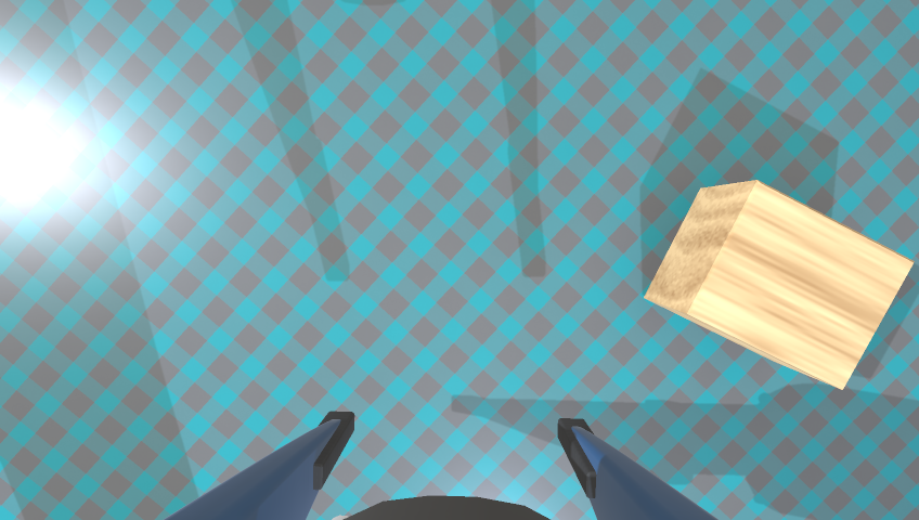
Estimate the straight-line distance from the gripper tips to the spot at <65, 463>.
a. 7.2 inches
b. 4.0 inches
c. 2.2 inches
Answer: a.
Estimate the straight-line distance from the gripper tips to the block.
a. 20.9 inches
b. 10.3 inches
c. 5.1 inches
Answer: c.
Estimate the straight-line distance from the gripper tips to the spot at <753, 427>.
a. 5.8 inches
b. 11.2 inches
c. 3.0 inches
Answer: a.
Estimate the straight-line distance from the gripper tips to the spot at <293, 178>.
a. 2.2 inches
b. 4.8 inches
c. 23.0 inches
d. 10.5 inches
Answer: b.
